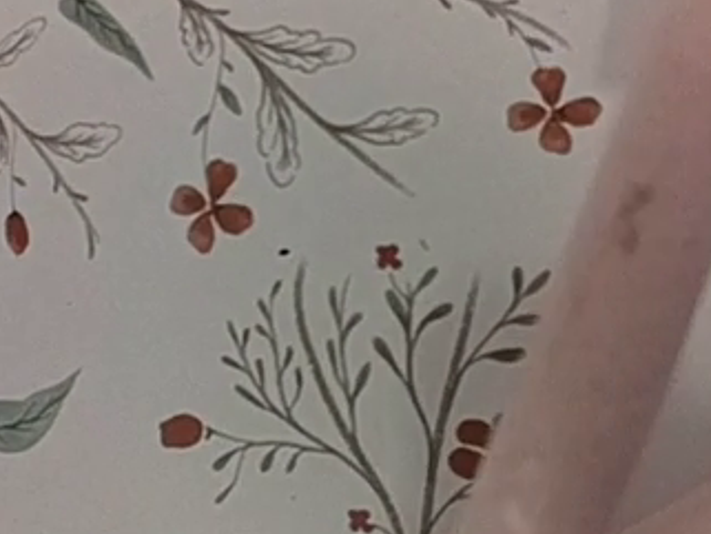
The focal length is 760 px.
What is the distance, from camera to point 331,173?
0.372ft

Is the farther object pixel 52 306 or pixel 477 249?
pixel 52 306

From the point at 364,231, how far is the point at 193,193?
0.098 feet

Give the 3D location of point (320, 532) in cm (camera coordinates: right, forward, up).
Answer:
(-0.6, 10.9, -4.0)

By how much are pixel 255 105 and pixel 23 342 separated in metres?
0.060

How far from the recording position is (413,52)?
0.111 m

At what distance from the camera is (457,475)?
0.104 meters

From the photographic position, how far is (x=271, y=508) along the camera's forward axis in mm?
112

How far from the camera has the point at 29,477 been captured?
127 millimetres

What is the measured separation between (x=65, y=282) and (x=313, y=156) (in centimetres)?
5.0

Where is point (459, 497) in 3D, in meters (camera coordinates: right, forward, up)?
(0.014, 0.104, -0.033)

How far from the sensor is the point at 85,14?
13.1 cm

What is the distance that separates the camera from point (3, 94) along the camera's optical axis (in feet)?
0.446

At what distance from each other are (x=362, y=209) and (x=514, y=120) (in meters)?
0.026

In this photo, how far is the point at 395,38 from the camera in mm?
112

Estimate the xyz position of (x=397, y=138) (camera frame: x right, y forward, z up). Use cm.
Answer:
(0.6, 11.1, 1.9)

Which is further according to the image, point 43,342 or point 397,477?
point 43,342

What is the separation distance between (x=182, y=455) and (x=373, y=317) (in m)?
0.039

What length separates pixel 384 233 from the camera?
11.0 centimetres

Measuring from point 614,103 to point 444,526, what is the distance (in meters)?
0.066
